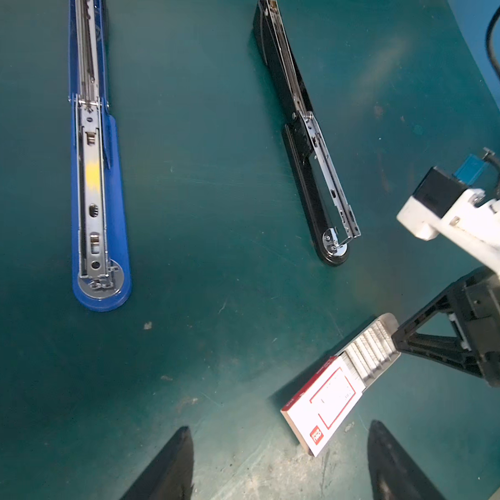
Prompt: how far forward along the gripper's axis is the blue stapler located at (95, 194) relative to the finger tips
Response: 12.9 centimeters

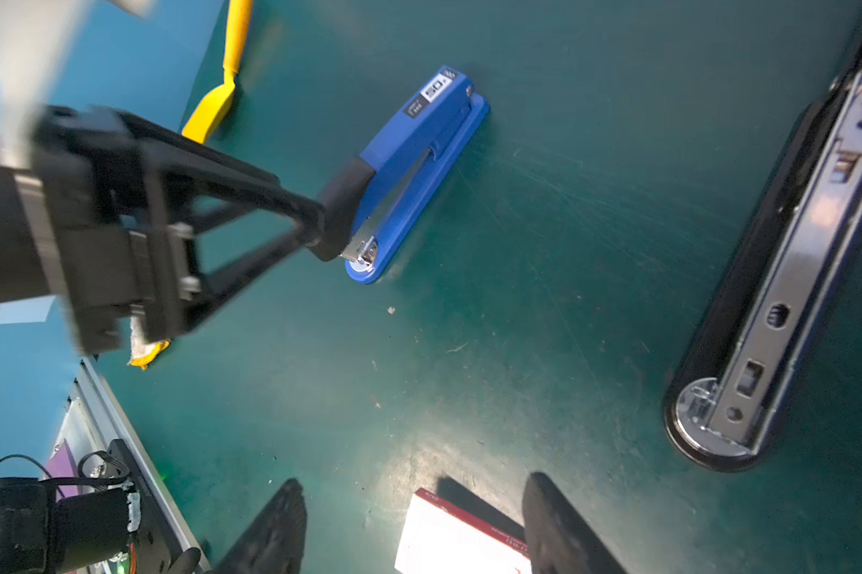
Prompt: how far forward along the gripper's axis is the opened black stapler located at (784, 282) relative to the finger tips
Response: 5.7 centimeters

